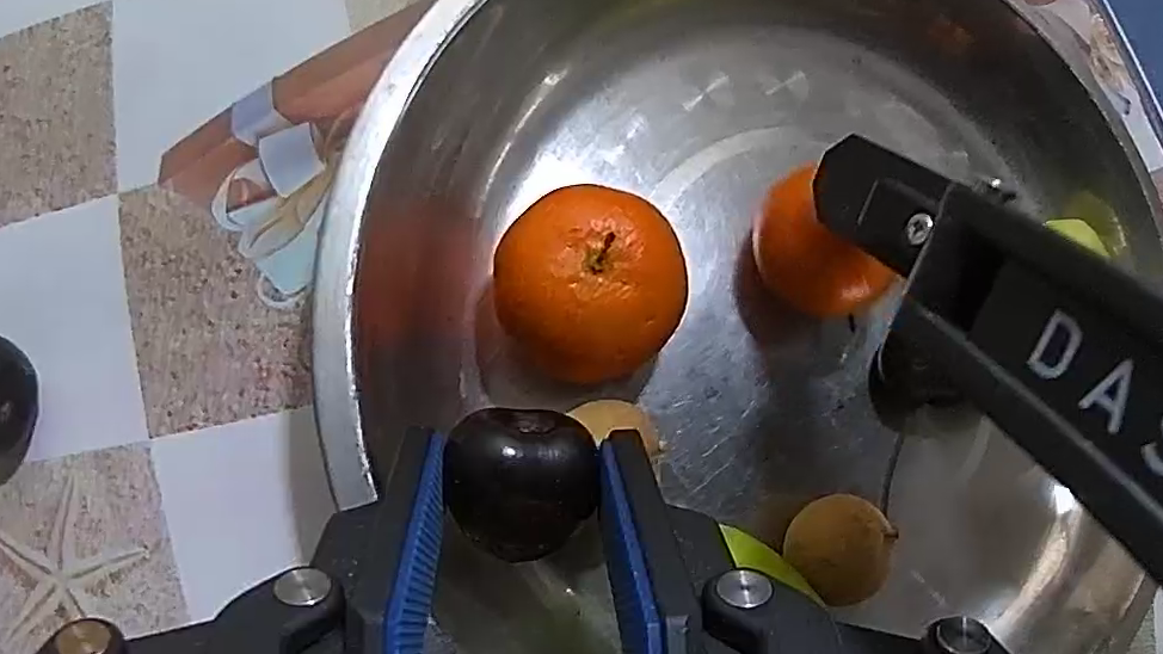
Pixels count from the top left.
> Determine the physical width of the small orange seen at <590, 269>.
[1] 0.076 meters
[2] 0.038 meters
2
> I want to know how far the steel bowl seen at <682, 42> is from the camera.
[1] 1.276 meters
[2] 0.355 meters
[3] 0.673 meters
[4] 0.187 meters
4
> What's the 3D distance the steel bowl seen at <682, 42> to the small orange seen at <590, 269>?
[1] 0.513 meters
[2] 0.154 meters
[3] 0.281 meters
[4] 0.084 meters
4
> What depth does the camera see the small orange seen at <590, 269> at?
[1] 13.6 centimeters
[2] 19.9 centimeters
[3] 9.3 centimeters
1
